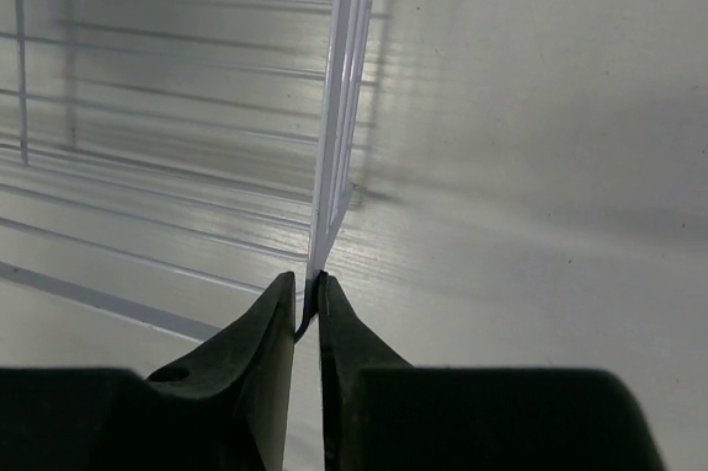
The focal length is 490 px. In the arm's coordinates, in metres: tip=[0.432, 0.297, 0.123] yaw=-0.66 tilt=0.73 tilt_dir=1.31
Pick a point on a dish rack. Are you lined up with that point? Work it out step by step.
Dish rack: at (110, 166)
Going straight down, the gripper lands at: (384, 221)
Error right in the image ~ -0.169 m
Error up in the image ~ 0.023 m
Image right, in the arm's axes = (cos(yaw), sin(yaw)) = (cos(-0.66), sin(-0.66)) = (0.790, -0.613)
Image up, in the arm's axes = (-sin(yaw), cos(yaw)) = (0.613, 0.790)
Move = error right * image right + error up * image up = -0.169 * (0.790, -0.613) + 0.023 * (0.613, 0.790) = (-0.119, 0.122) m
New position = tip + move = (0.432, 0.297) + (-0.119, 0.122) = (0.313, 0.419) m
Length of the move = sqrt((-0.119)**2 + 0.122**2) = 0.170 m
Lined up (within 0.02 m)? 0.170 >= 0.02, so no
